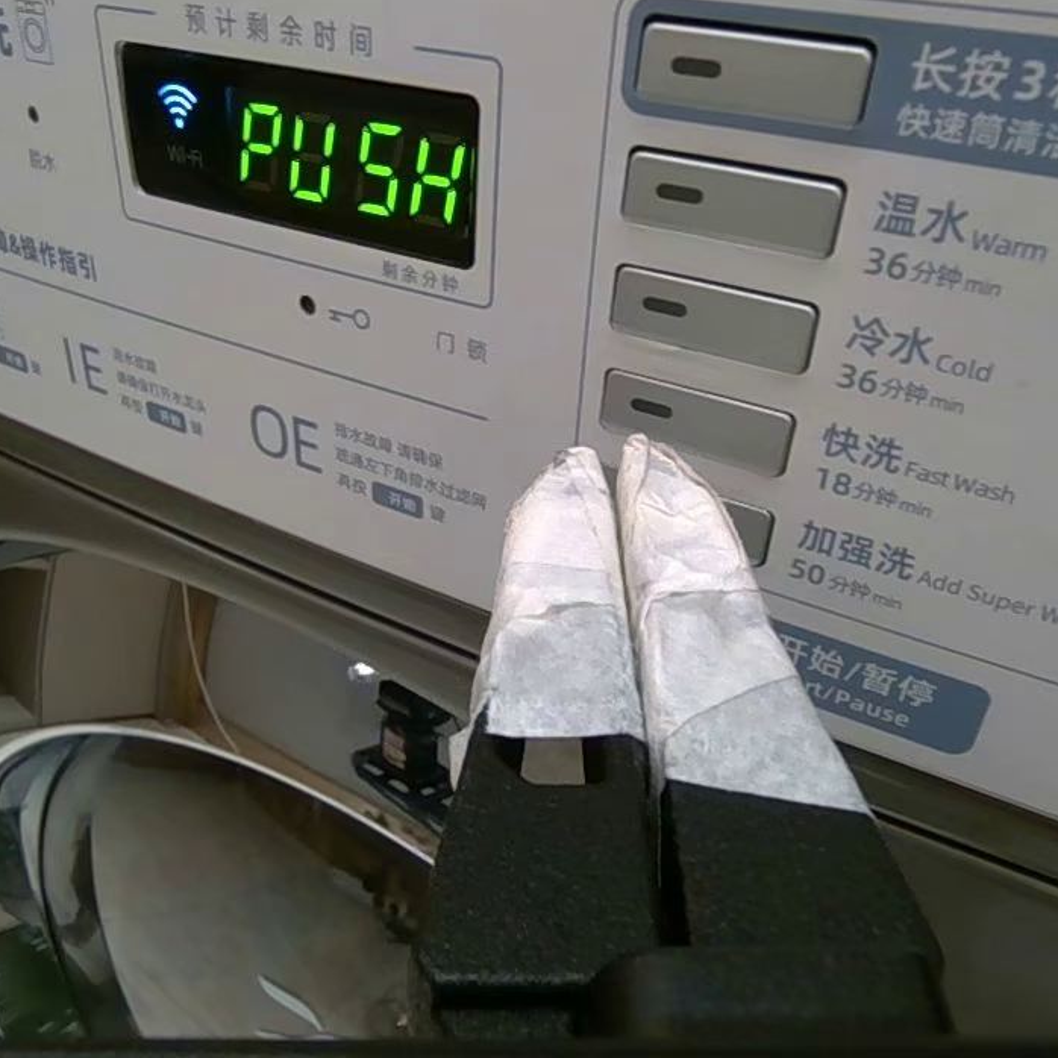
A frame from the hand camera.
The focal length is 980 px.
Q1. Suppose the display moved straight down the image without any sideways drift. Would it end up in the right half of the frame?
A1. No

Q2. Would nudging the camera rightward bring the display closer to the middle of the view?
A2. No

